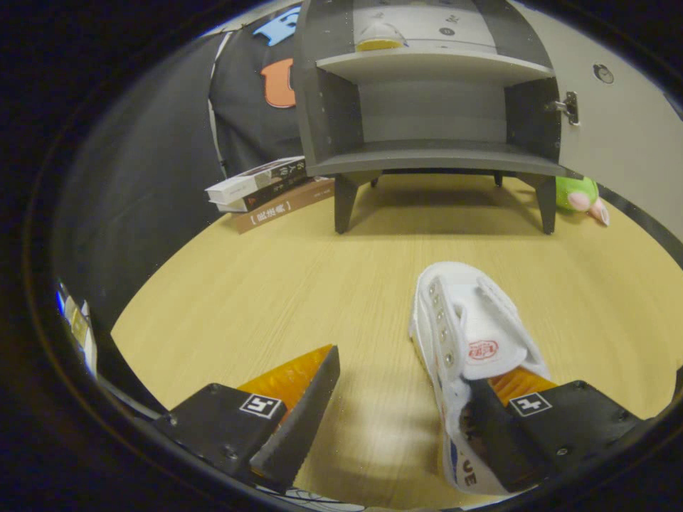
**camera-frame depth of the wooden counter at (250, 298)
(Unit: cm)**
27.3

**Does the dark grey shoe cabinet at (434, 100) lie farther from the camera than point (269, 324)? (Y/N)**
Y

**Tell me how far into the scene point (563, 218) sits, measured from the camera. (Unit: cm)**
30.5

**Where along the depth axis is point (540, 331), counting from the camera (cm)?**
13.8

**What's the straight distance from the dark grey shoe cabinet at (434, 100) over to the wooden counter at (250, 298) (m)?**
0.585

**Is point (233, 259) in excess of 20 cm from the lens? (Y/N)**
Y

